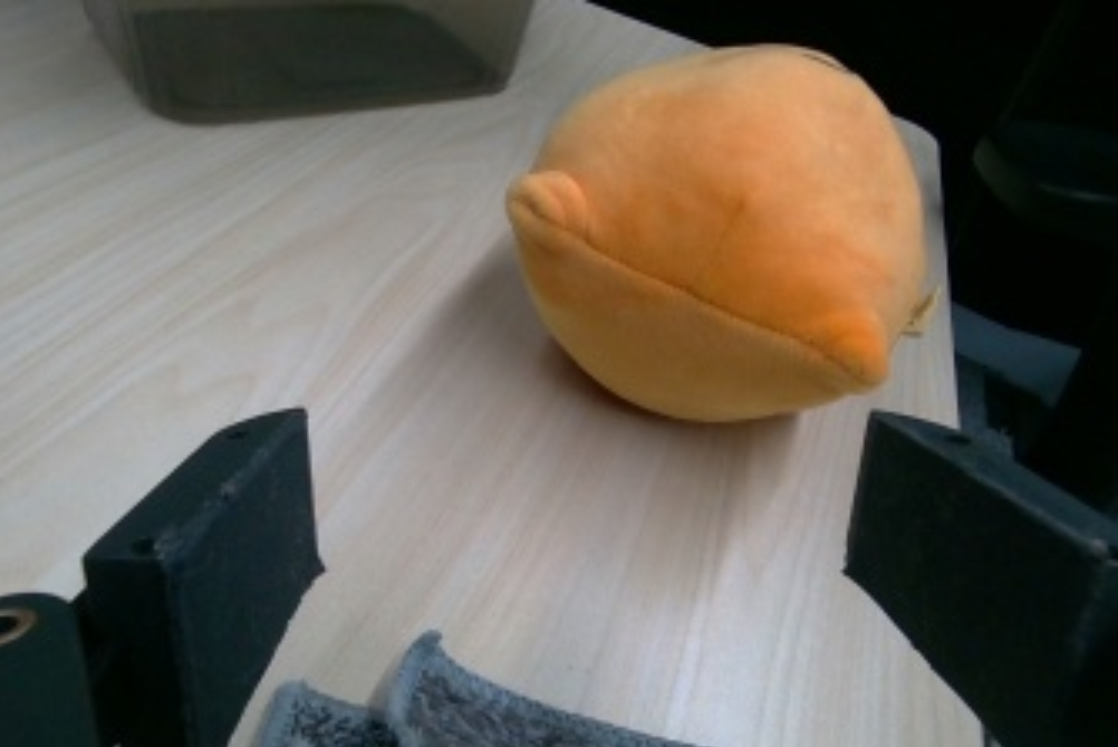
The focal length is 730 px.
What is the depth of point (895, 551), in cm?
9.2
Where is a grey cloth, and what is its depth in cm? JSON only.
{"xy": [466, 745], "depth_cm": 15.3}
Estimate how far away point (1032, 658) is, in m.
0.07
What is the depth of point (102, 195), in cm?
27.5
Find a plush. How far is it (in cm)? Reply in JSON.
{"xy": [717, 206], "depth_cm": 18.7}
